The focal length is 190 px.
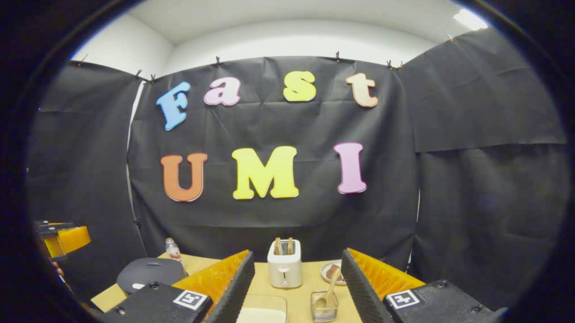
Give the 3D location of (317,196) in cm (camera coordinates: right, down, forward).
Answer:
(16.2, 21.3, 97.5)

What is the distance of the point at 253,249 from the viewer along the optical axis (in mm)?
925

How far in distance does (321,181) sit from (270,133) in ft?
1.385

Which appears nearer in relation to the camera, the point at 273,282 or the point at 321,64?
the point at 273,282

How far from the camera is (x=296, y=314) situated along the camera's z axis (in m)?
0.394

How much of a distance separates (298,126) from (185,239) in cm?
102.4

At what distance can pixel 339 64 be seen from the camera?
1127 mm

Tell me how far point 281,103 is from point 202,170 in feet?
2.099

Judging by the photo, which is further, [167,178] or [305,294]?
[167,178]

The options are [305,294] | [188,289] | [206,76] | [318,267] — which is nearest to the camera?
[188,289]

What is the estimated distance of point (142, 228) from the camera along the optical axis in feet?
2.597

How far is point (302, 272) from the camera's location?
691mm

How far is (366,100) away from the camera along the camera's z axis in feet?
3.496

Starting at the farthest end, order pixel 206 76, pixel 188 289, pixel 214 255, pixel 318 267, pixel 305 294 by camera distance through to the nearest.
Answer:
1. pixel 206 76
2. pixel 214 255
3. pixel 318 267
4. pixel 305 294
5. pixel 188 289

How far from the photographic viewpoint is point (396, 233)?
908 mm

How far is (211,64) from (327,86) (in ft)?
2.655

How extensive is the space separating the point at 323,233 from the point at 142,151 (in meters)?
1.214

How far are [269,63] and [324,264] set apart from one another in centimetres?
140.8

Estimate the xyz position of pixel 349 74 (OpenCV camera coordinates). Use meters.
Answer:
(0.419, -0.704, 1.109)

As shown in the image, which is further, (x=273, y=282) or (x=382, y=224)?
(x=382, y=224)

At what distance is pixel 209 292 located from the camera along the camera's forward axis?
2.70 inches

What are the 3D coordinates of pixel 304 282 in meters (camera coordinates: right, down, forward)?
(0.066, 0.566, 0.607)

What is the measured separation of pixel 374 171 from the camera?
3.249 ft
